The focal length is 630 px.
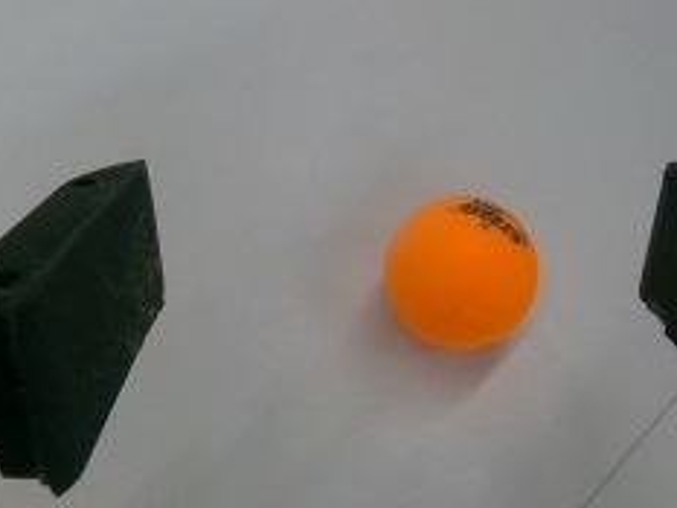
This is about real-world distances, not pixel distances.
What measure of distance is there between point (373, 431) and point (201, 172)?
9.2 centimetres

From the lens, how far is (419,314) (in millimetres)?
156

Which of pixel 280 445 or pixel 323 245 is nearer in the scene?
pixel 280 445

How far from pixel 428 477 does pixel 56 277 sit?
11.7 centimetres

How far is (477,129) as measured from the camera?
21.1cm

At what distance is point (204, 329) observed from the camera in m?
0.17

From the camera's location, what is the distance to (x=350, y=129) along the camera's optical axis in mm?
205

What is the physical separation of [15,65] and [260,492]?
0.503ft

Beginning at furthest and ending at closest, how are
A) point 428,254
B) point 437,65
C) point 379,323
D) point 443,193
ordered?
point 437,65 → point 443,193 → point 379,323 → point 428,254

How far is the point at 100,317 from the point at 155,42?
0.509 ft

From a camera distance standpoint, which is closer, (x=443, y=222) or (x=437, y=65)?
(x=443, y=222)

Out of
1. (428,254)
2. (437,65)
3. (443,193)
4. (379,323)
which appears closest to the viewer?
(428,254)

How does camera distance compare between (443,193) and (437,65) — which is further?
(437,65)

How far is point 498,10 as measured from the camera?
0.24 metres

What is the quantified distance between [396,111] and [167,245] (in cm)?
8.7

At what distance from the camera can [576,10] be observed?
0.791 ft

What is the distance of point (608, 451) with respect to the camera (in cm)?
16.9

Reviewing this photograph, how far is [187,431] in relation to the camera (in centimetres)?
16.1

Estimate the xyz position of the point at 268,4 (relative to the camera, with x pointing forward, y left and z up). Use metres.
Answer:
(0.226, 0.025, 0.089)

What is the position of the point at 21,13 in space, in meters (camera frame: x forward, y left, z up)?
(0.214, 0.106, 0.081)

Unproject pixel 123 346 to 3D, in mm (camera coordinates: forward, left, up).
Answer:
(90, 30, -13)

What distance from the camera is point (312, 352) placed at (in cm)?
17.3

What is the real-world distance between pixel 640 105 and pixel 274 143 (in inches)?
5.23
